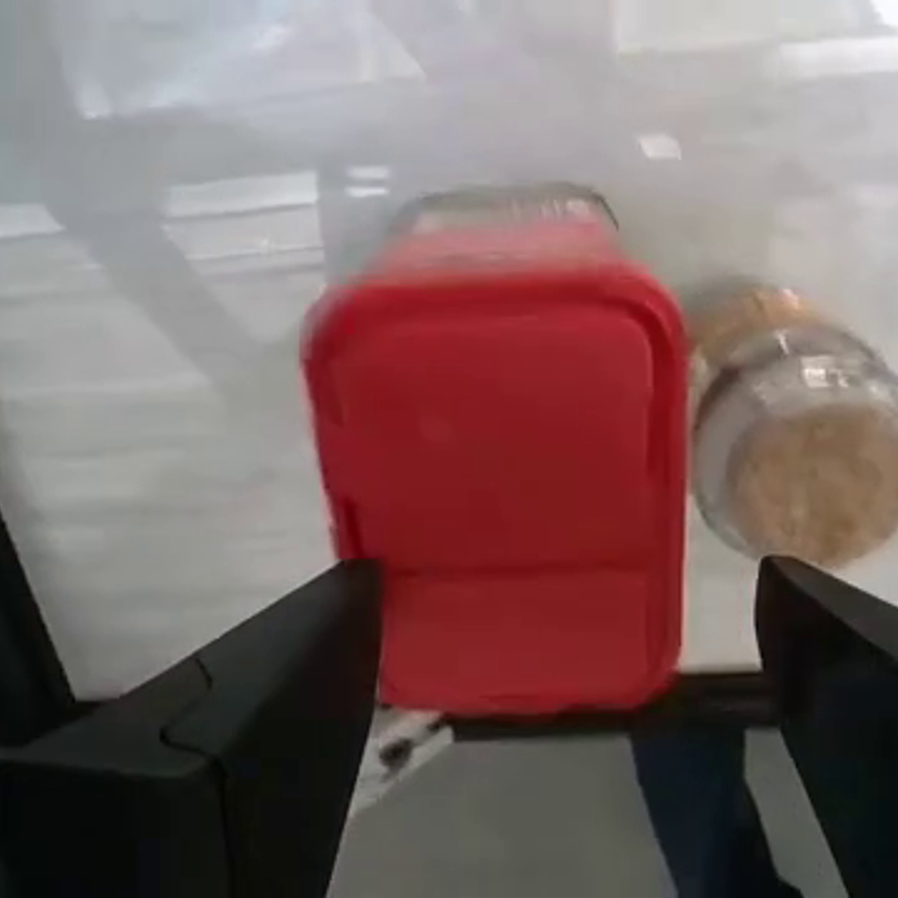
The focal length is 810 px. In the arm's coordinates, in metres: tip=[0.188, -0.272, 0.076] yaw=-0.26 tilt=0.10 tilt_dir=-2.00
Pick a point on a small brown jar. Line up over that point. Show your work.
Small brown jar: at (804, 445)
Where the gripper would land: (578, 597)
Offset right in the image ≈ 0.036 m
Offset up in the image ≈ 0.012 m
Image right, in the arm's axes = (cos(yaw), sin(yaw)) = (cos(-0.26), sin(-0.26)) = (0.966, -0.257)
Image up, in the arm's axes = (-sin(yaw), cos(yaw)) = (0.257, 0.966)
Move = offset right * image right + offset up * image up = 0.036 * (0.966, -0.257) + 0.012 * (0.257, 0.966) = (0.038, 0.002) m
New position = tip + move = (0.188, -0.272) + (0.038, 0.002) = (0.226, -0.270) m
Length of the move = sqrt(0.038^2 + 0.002^2) = 0.038 m
Lined up before the move (within 0.02 m)? 0.038 >= 0.02, so no
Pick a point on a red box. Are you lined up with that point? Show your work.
Red box: at (500, 475)
Where the gripper would land: (578, 597)
Offset right in the image ≈ -0.010 m
Offset up in the image ≈ 0.020 m
Image right, in the arm's axes = (cos(yaw), sin(yaw)) = (cos(-0.26), sin(-0.26)) = (0.966, -0.257)
Image up, in the arm's axes = (-sin(yaw), cos(yaw)) = (0.257, 0.966)
Move = offset right * image right + offset up * image up = -0.010 * (0.966, -0.257) + 0.020 * (0.257, 0.966) = (-0.005, 0.022) m
New position = tip + move = (0.188, -0.272) + (-0.005, 0.022) = (0.183, -0.250) m
Length of the move = sqrt((-0.005)^2 + 0.022^2) = 0.023 m
Lined up (within 0.02 m)? 0.023 >= 0.02, so no
